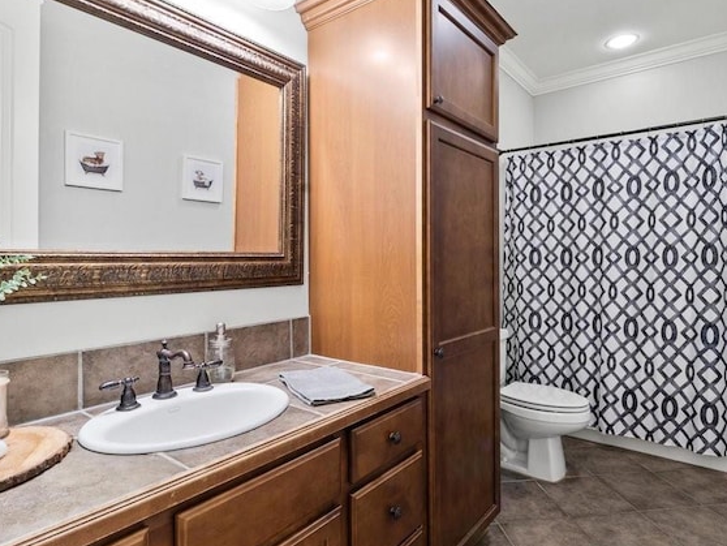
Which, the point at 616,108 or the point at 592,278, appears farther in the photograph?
the point at 616,108

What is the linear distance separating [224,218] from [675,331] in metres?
2.44

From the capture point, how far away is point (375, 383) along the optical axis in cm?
139

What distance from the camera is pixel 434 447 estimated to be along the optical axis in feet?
4.93

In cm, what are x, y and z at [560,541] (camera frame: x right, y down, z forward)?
(83, 113, 194)

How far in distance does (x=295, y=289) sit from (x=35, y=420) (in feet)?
2.83

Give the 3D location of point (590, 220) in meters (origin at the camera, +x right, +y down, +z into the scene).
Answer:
(1.39, -0.32, 2.75)

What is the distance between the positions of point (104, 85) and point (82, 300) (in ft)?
1.88

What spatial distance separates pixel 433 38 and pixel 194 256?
3.38ft

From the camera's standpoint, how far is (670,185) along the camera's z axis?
2.48m

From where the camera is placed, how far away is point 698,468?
8.26 ft

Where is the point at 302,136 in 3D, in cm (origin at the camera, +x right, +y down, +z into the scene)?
(-23, -52, 175)

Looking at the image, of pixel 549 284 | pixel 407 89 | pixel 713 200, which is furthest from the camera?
pixel 549 284

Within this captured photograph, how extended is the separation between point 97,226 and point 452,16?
132cm

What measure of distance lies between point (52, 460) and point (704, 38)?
388 cm

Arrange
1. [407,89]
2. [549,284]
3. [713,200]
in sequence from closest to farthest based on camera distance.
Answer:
[407,89] → [713,200] → [549,284]

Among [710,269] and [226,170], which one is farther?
[710,269]

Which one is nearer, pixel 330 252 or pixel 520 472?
pixel 330 252

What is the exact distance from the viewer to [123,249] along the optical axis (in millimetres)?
1276

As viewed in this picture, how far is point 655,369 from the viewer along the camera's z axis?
257 centimetres

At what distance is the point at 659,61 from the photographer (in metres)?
3.09

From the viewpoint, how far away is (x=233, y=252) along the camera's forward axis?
1.55 m

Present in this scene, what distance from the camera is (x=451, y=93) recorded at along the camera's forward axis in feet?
5.23
